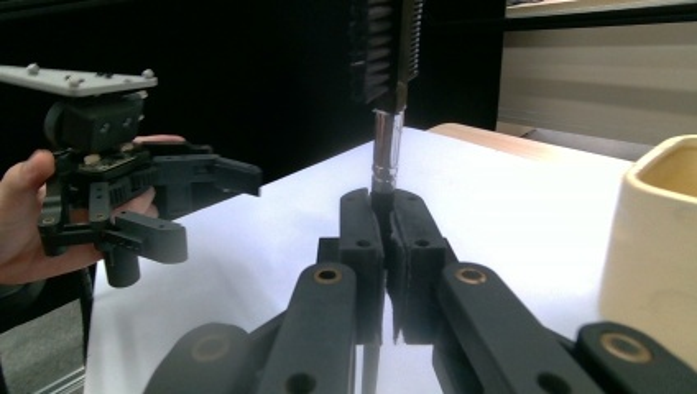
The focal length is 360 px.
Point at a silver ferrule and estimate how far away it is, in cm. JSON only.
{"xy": [388, 120], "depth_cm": 8.5}
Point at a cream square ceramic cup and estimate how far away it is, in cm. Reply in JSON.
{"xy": [650, 274], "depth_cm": 18.4}
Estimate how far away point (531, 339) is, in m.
0.05
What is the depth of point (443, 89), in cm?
123.0
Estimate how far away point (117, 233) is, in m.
0.19
